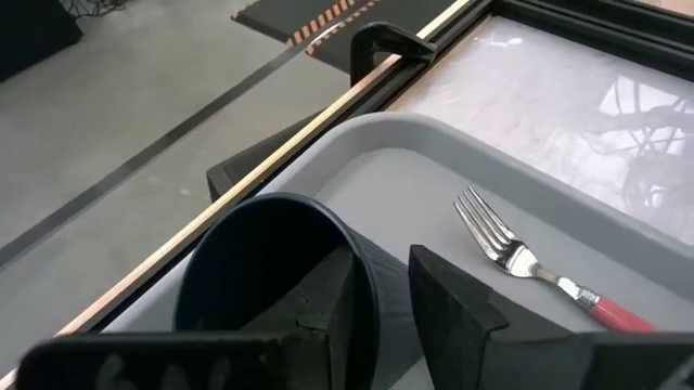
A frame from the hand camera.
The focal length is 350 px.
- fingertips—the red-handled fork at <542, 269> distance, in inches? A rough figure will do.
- approximately 6 inches
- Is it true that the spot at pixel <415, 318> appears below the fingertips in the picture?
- yes
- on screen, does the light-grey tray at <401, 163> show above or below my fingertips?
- above
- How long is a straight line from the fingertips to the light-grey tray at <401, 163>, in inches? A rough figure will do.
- approximately 7 inches
